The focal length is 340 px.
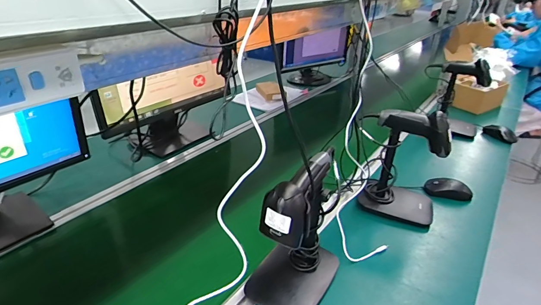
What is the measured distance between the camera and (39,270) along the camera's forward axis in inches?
33.99

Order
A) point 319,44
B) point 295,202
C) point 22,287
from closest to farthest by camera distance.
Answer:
point 295,202 < point 22,287 < point 319,44

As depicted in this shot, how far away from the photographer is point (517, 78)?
181.9 centimetres

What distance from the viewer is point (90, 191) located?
2.872 feet

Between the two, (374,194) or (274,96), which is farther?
(274,96)

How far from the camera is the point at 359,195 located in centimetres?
80.3

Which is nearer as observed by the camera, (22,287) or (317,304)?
(317,304)

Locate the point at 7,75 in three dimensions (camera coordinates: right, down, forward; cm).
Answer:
(-25.9, -7.5, 33.4)

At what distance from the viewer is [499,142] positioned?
1114 millimetres

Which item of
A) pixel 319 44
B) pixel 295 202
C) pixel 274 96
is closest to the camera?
pixel 295 202

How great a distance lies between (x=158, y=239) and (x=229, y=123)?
43.1 centimetres

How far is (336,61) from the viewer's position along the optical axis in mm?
1779

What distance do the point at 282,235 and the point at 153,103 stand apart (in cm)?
67.4

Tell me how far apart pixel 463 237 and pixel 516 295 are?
1.129 metres

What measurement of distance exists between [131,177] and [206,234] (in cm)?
30.8

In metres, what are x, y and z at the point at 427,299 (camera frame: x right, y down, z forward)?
(0.277, 0.258, 0.597)

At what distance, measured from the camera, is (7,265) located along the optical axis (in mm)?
806

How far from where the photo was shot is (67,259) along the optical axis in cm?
90.8

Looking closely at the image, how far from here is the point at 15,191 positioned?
32.62 inches

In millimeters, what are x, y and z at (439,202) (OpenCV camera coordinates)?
(414, 122, 830)

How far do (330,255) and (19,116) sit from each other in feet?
2.132

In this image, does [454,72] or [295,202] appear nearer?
[295,202]

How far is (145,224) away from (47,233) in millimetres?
322
